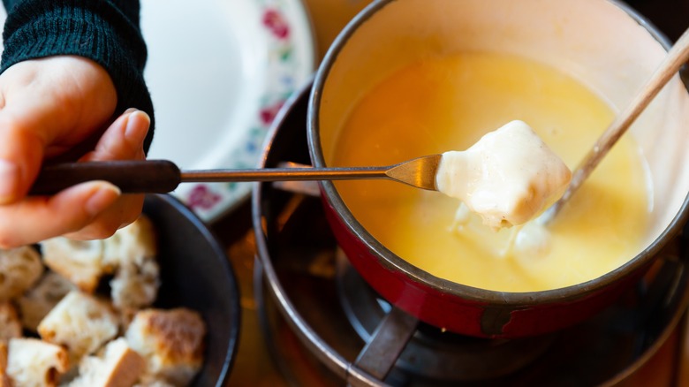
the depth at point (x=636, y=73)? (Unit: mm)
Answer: 521 mm
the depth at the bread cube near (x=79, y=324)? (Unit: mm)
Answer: 531 mm
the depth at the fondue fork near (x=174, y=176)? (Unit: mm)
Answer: 383 mm
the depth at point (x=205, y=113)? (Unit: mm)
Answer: 673 mm
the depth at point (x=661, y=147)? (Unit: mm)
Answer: 508 mm
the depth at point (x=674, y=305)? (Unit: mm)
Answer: 530 mm
